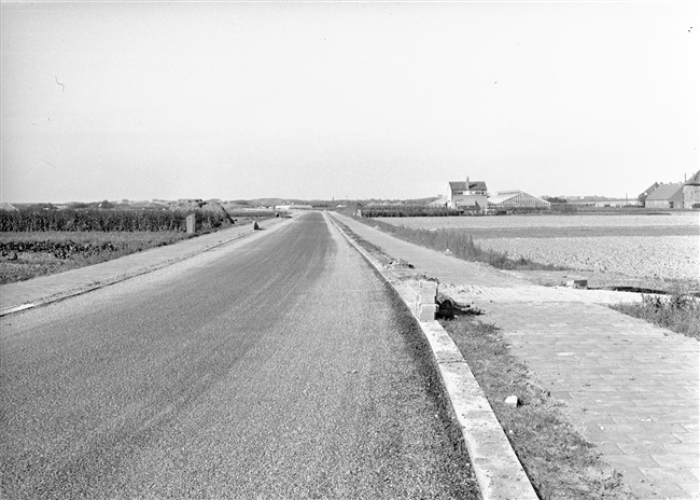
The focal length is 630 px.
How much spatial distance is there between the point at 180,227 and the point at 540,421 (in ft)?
153

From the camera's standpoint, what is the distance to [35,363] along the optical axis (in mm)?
6418

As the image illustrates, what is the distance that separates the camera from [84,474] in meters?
3.71

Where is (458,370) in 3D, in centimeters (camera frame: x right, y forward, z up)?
(99, 581, -110)

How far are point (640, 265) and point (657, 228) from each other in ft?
119

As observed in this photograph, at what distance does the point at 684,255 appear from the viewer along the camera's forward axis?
25.5 m

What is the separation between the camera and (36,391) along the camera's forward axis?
213 inches

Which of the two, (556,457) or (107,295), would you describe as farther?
(107,295)

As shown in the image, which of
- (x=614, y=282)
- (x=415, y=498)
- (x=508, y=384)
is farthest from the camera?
(x=614, y=282)

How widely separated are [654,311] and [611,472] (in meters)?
6.03

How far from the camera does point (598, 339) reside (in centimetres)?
721

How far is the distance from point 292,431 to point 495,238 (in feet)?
120

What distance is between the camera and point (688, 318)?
331 inches

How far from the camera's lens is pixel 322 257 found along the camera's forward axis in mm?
21078

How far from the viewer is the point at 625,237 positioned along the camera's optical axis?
40.8 metres

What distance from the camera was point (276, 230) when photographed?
44.7 m

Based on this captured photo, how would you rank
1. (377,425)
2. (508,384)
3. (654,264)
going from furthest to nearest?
1. (654,264)
2. (508,384)
3. (377,425)

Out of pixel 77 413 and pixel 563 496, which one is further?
pixel 77 413

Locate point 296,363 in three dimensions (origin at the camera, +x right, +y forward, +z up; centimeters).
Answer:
(-54, 636, -114)

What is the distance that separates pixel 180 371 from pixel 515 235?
4049cm

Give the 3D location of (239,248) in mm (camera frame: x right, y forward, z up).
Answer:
(-4447, 25484, 65)

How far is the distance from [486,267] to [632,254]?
1225 cm
